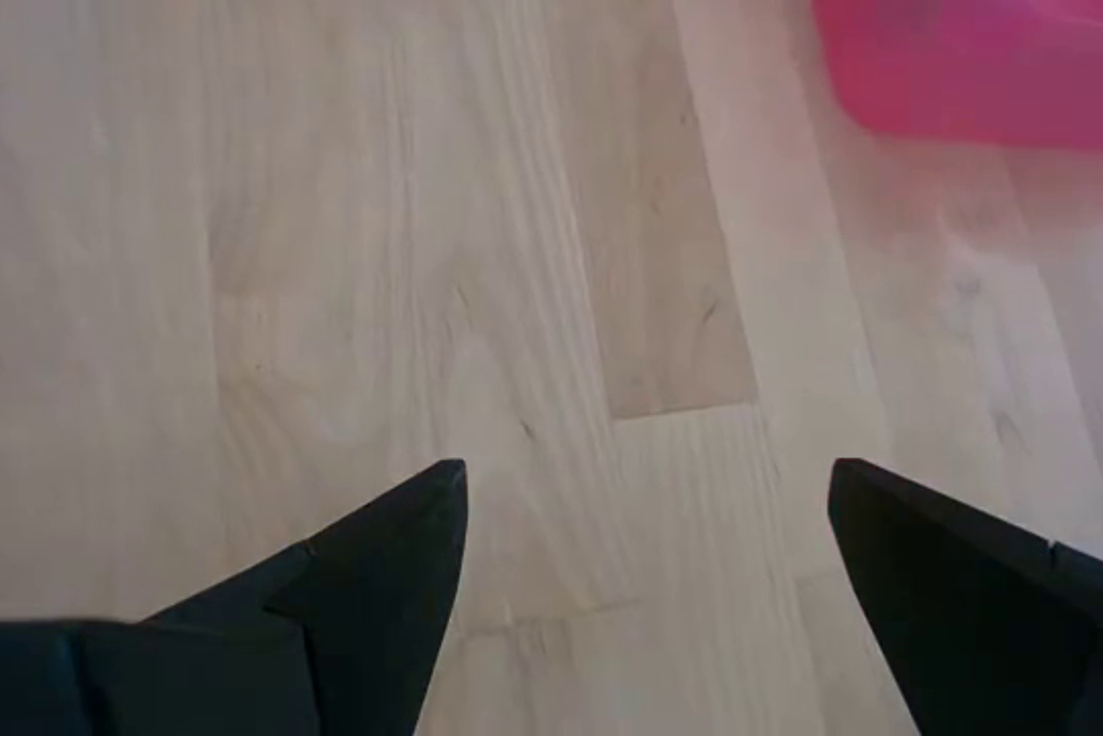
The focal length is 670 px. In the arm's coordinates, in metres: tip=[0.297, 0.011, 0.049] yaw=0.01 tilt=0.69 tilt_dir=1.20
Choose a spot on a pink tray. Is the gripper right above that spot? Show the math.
Pink tray: pixel (1016, 72)
Going straight down, the gripper lands at: (560, 508)
Gap right in the picture ~ 0.128 m
Gap up in the picture ~ 0.126 m
Picture right, in the arm's axes = (cos(yaw), sin(yaw)) = (cos(0.01), sin(0.01)) = (1.000, 0.010)
Picture up, in the arm's axes = (-sin(yaw), cos(yaw)) = (-0.010, 1.000)
Move = gap right * picture right + gap up * picture up = 0.128 * (1.000, 0.010) + 0.126 * (-0.010, 1.000) = (0.127, 0.127) m
Target = tip + move = (0.297, 0.011) + (0.127, 0.127) = (0.424, 0.138) m
Distance to move = sqrt(0.127**2 + 0.127**2) = 0.180 m
Lined up (within 0.02 m)? 0.180 >= 0.02, so no
